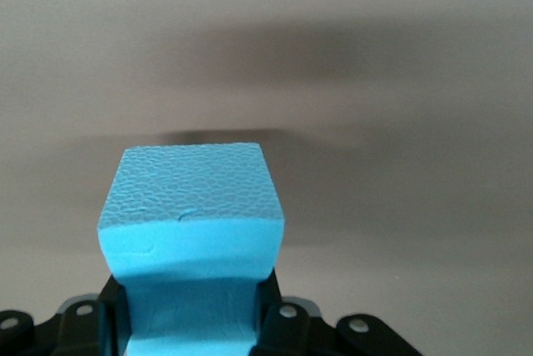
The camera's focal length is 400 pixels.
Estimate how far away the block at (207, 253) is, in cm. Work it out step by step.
True size ≈ 5.5 cm
Edge pixels: (105, 257), (277, 251)
Size in pixels = sqrt((277 - 105)^2 + (257 - 251)^2) = 172 px
Depth = focal length * true size / size in pixels = 400 * 5.5 / 172 = 12.8 cm
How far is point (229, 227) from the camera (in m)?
0.123
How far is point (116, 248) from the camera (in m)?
0.124
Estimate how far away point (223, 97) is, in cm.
21.3
